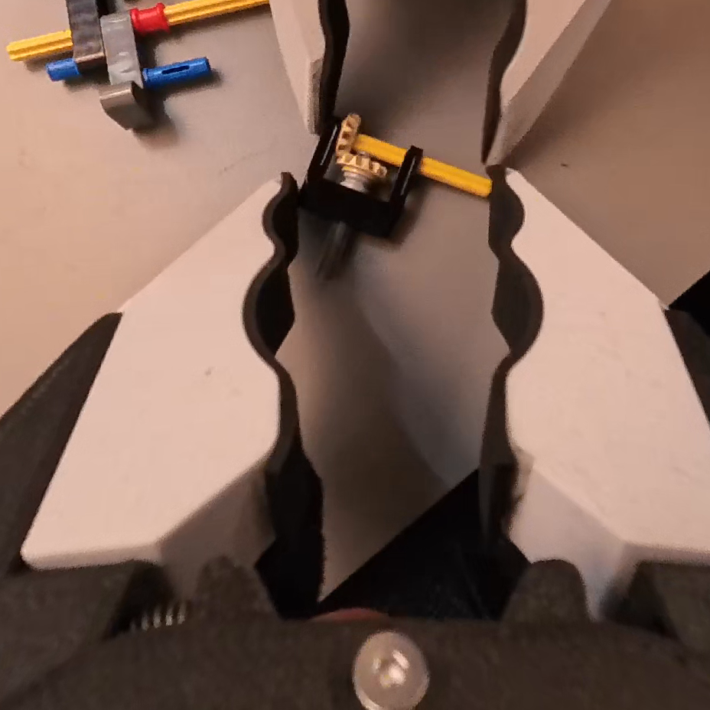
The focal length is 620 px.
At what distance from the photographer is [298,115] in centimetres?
15.1

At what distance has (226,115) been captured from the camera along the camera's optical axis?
15.3cm

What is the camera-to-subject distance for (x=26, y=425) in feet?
0.264

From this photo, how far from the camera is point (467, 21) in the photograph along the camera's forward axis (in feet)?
0.479

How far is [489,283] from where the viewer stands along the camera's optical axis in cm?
14.7

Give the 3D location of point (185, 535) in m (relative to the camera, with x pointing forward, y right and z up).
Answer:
(0.069, -0.017, -0.017)

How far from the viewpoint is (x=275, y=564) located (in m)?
0.151

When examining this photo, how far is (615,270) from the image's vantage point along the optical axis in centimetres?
9.7

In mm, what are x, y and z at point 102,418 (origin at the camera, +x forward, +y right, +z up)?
(80, -30, -6)

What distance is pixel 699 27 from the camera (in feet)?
0.460

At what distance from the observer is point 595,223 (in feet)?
0.472
